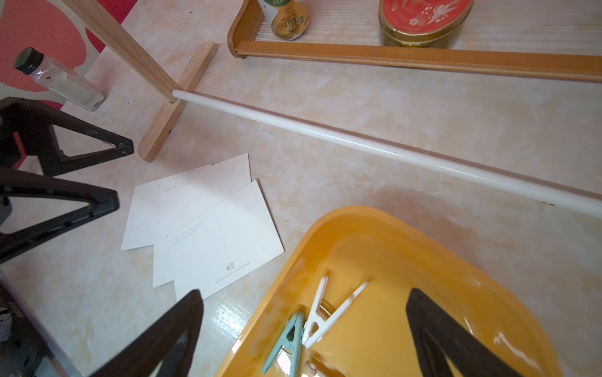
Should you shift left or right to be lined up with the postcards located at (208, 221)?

Left.

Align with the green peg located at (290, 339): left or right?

Easy: left.

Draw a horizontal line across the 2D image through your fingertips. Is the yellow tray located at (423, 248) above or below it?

The yellow tray located at (423, 248) appears above the fingertips in the 2D image.

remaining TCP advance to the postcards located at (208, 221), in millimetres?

Around 162 millimetres forward.

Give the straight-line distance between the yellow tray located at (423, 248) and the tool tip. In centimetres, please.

Around 10.6 centimetres to the yellow tray located at (423, 248).

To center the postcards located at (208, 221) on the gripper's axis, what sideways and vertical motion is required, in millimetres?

Aligning the claw with the postcards located at (208, 221) in the gripper's own frame takes 125 millimetres to the left and 80 millimetres down.

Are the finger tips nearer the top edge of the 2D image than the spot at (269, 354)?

Yes.

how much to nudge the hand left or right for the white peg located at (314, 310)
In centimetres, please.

Something like 1.1 centimetres to the right.

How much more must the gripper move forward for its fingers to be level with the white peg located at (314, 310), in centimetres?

The white peg located at (314, 310): 6.6 centimetres.

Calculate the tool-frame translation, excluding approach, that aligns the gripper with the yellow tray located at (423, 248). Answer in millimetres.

In the gripper's frame, pointing the fingers straight at the yellow tray located at (423, 248) calls for a shift of 88 millimetres to the right and 21 millimetres down.

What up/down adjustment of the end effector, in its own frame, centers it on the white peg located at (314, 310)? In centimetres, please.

For the arm to point straight at the white peg located at (314, 310), its up/down shift in the end effector's frame is 10.3 centimetres down.

